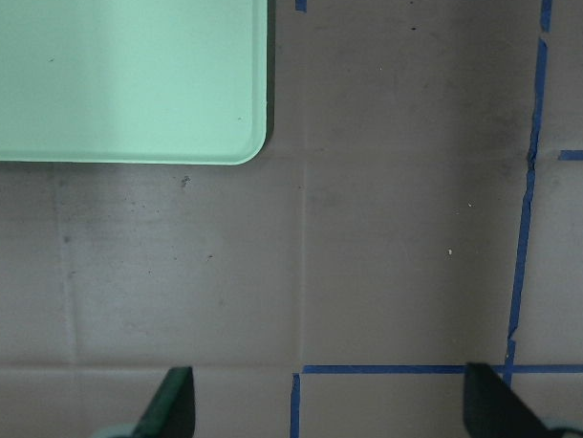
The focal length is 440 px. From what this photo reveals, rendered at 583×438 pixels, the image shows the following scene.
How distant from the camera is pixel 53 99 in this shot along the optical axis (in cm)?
43.3

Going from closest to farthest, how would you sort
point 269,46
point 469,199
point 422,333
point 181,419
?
point 181,419 → point 269,46 → point 469,199 → point 422,333

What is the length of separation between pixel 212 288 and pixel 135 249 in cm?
9.1

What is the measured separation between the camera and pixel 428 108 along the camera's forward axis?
17.31 inches

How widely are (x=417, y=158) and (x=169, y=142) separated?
0.824 ft

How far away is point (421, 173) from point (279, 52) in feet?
0.614

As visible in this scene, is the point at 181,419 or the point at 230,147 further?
the point at 230,147

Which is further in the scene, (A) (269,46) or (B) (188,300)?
(B) (188,300)

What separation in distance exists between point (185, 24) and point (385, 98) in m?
0.206

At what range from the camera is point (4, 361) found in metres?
0.493

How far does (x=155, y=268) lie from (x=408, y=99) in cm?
31.4

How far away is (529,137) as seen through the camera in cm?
44.6

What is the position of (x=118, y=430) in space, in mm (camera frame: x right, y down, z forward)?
(-198, 243, 512)

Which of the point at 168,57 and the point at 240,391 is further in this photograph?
the point at 240,391

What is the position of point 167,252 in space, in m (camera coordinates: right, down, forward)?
(-0.130, 0.036, 0.468)

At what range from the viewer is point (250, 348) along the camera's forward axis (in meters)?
0.491

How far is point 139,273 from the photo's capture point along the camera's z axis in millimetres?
472

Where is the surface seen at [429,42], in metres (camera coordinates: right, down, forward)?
(0.135, -0.172, 0.427)

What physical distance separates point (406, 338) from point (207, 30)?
382 millimetres

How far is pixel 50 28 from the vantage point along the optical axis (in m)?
0.419

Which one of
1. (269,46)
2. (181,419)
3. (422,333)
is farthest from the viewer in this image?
(422,333)

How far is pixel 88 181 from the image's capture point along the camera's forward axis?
1.482ft

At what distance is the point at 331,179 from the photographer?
0.453 m
